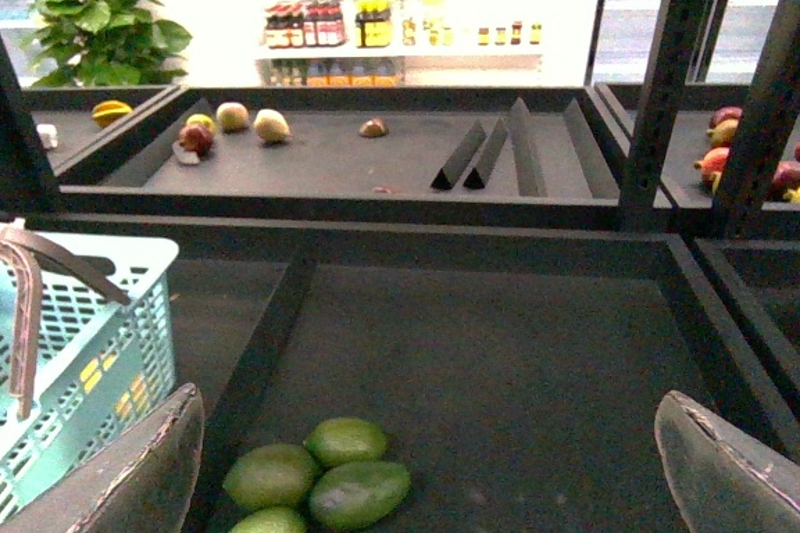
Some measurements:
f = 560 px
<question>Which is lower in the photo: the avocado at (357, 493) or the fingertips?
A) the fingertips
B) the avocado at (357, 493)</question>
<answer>B</answer>
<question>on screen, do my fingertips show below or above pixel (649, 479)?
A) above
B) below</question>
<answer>A</answer>
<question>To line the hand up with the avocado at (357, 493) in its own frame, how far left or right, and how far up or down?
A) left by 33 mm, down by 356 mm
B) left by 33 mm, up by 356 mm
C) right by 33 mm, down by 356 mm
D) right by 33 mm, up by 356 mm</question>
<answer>A</answer>
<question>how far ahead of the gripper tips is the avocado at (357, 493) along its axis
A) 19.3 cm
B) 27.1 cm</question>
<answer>B</answer>
